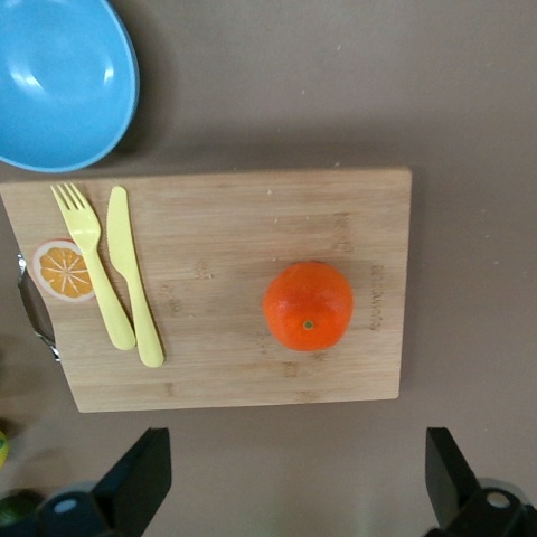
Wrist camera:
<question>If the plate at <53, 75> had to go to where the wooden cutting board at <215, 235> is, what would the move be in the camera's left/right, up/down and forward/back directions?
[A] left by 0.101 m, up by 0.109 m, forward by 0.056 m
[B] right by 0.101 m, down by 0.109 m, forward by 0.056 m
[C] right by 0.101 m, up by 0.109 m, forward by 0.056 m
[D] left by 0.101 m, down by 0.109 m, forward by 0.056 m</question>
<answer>[B]</answer>
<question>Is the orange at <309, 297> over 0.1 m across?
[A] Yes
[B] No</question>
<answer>[B]</answer>
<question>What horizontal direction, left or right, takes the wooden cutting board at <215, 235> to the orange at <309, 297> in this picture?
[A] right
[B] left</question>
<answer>[A]</answer>
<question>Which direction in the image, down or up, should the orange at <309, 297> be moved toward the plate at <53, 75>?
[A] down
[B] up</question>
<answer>[B]</answer>
